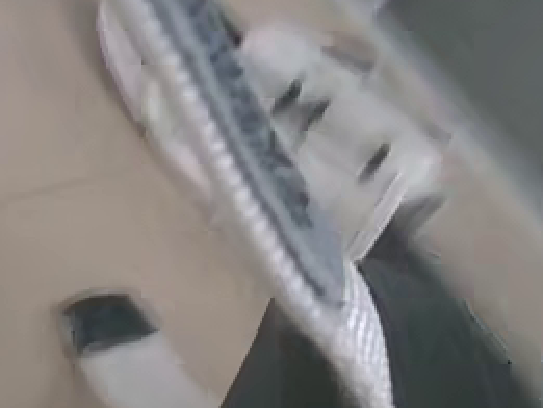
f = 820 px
In this image, the depth of the spot at (x=410, y=153) is roughly 302 mm.
The distance from the camera to the spot at (x=78, y=321) is 226 mm.
From the viewpoint of this photo, the spot at (x=225, y=65) is 62 mm away.
